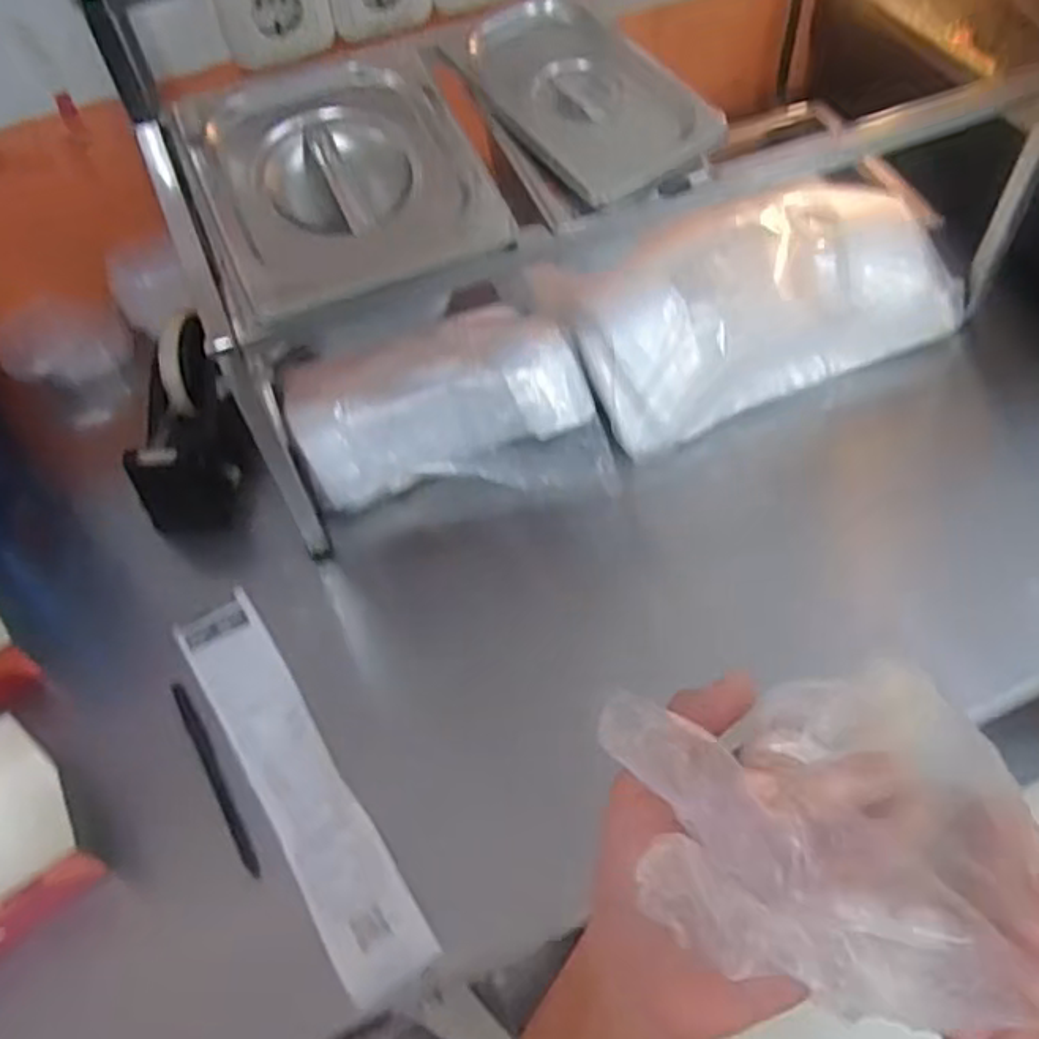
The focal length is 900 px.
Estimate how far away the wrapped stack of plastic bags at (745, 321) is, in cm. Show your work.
Edges: (588, 372), (926, 232)
Real span across the line of sight ~ 29.8 cm
Span in pixels = sqrt((926 - 588)**2 + (372 - 232)**2) = 366 px
Distance from the camera = focal length * real span / span in pixels = 900 * 29.8 / 366 = 73.3 cm
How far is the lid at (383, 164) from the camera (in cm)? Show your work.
Edges: (204, 229), (472, 145)
Real span across the line of sight ~ 16.8 cm
Span in pixels = sqrt((472 - 204)**2 + (229 - 145)**2) = 281 px
Distance from the camera = focal length * real span / span in pixels = 900 * 16.8 / 281 = 53.8 cm
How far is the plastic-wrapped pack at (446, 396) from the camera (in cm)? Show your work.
Edges: (295, 443), (588, 385)
Real span across the line of sight ~ 23.4 cm
Span in pixels = sqrt((588 - 295)**2 + (443 - 385)**2) = 299 px
Distance from the camera = focal length * real span / span in pixels = 900 * 23.4 / 299 = 70.4 cm
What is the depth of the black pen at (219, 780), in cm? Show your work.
Edges: (176, 682), (259, 878)
Real span across the line of sight ~ 14.3 cm
Span in pixels = sqrt((259 - 176)**2 + (878 - 682)**2) = 213 px
Distance from the camera = focal length * real span / span in pixels = 900 * 14.3 / 213 = 60.4 cm
